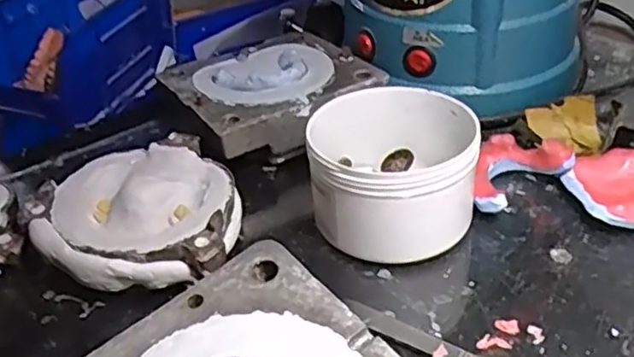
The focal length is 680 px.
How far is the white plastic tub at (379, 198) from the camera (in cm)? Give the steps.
Opposite edges: (393, 86), (393, 264)
Actual size ≈ 9.9 cm
Apparent size = 264 - 86 = 178 px
Distance from the camera = focal length * actual size / apparent size = 680 * 9.9 / 178 = 37.8 cm
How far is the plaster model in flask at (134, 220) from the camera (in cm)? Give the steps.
Opposite edges: (27, 224), (241, 224)
Actual size ≈ 11.9 cm
Apparent size = 241 - 27 = 214 px
Distance from the camera = focal length * actual size / apparent size = 680 * 11.9 / 214 = 37.8 cm
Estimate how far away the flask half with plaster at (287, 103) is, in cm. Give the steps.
Opposite edges: (158, 76), (388, 79)
Actual size ≈ 15.9 cm
Apparent size = sqrt((388 - 158)^2 + (79 - 76)^2) = 230 px
Distance from the camera = focal length * actual size / apparent size = 680 * 15.9 / 230 = 47.0 cm
